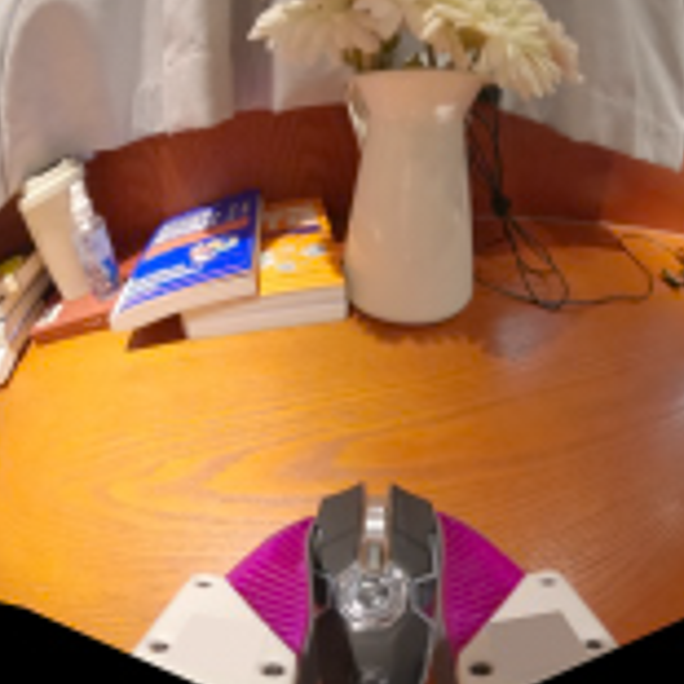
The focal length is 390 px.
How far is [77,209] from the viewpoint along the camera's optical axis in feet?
1.00

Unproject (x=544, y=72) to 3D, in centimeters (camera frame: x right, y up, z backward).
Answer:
(11.4, 16.2, -15.9)

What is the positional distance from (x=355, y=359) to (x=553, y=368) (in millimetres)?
173

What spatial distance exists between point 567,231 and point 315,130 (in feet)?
1.32

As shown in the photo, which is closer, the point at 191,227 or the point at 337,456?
the point at 337,456

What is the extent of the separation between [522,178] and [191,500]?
58.0cm

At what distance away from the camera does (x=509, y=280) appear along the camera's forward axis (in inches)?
15.90

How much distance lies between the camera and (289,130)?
0.43 metres

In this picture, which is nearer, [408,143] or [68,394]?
[408,143]

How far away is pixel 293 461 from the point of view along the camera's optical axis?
0.25 meters

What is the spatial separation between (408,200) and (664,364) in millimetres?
309

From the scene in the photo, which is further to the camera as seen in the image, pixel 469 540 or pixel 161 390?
pixel 161 390

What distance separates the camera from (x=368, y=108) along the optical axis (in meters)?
0.26

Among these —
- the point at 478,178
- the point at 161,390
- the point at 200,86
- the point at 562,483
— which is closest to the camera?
the point at 562,483

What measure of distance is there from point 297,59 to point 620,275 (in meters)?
0.47

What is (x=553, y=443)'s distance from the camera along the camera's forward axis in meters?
0.24

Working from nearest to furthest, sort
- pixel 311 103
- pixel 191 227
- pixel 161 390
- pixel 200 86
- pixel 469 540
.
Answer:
pixel 469 540
pixel 200 86
pixel 161 390
pixel 311 103
pixel 191 227

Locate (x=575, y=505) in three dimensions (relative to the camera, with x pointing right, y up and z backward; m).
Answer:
(0.154, -0.106, -0.204)

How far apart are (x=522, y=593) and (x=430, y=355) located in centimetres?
24.7

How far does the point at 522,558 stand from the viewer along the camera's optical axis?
0.602ft

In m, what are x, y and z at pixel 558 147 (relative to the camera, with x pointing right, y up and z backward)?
(0.321, 0.306, -0.466)

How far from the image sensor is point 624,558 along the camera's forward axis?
0.17 meters

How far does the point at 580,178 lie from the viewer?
50.2 cm
